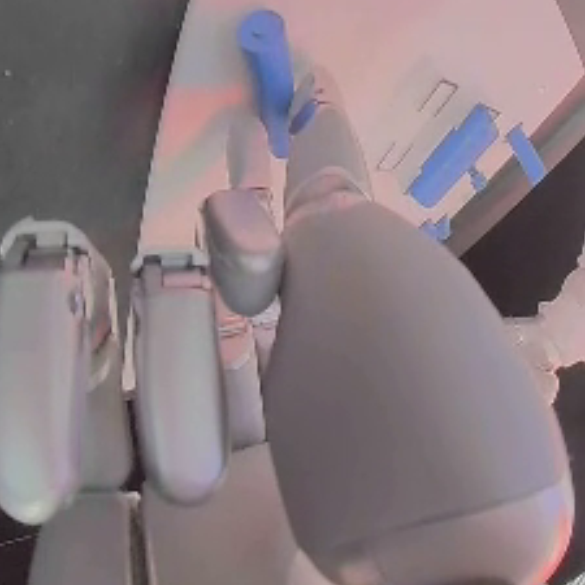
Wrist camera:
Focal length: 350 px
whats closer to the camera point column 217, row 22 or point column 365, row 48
It's point column 217, row 22.
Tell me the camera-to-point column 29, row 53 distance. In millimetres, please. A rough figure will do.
It's about 68 mm away.
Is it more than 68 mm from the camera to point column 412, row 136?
yes
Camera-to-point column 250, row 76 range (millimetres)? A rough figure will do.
Approximately 109 mm.
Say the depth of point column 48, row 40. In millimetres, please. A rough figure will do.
The depth is 68 mm.
